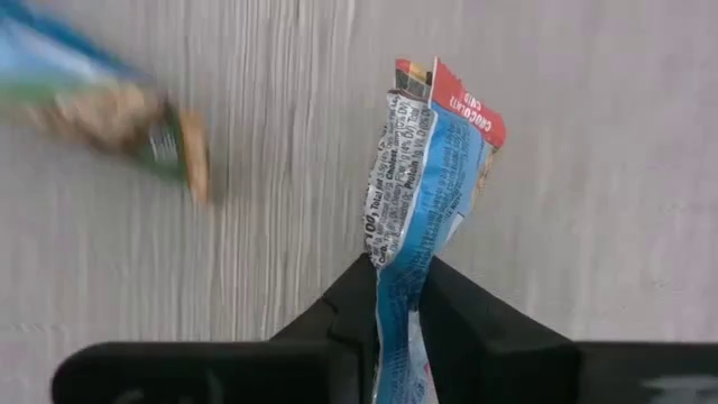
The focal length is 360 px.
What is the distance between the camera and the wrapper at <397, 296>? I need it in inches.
3.5 in from the camera.
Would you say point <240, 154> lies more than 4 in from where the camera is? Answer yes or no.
yes
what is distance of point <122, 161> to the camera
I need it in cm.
It's roughly 13.2 cm from the lens.
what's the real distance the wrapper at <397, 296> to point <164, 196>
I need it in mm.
roughly 97 mm
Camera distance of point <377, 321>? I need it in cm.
8.9 cm from the camera.
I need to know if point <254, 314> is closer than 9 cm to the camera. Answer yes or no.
no
